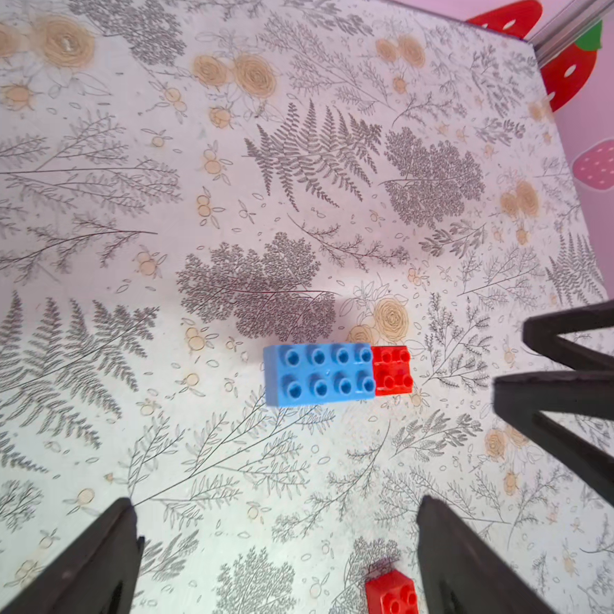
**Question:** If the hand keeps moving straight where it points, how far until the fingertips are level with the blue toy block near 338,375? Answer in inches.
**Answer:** 4.1 inches

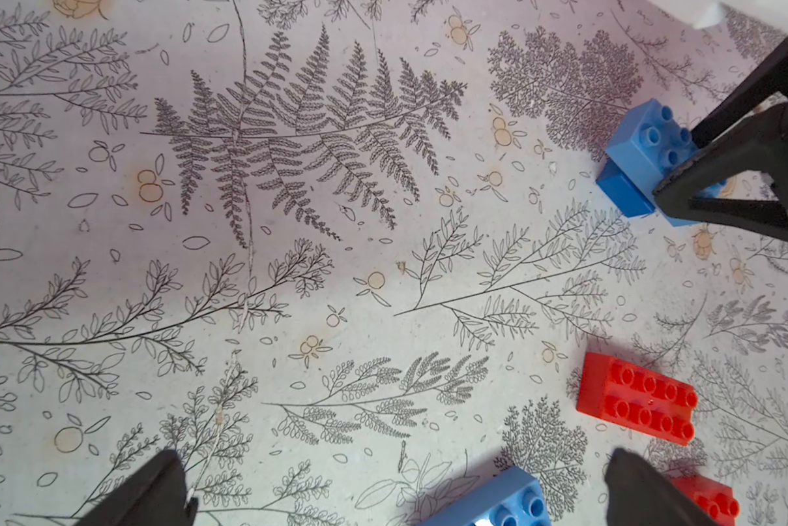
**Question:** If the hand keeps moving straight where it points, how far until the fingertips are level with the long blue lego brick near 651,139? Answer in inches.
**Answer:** 6.3 inches

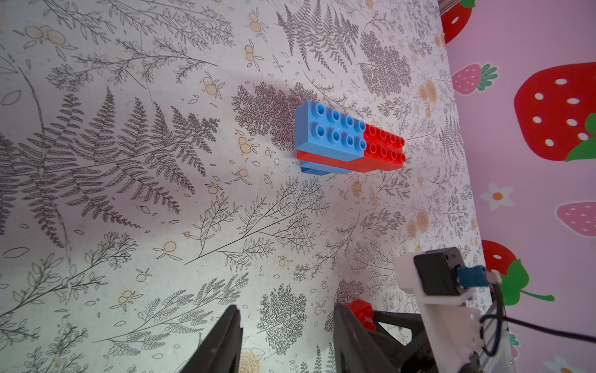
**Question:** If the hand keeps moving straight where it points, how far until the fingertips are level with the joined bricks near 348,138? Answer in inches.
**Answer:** 4.6 inches

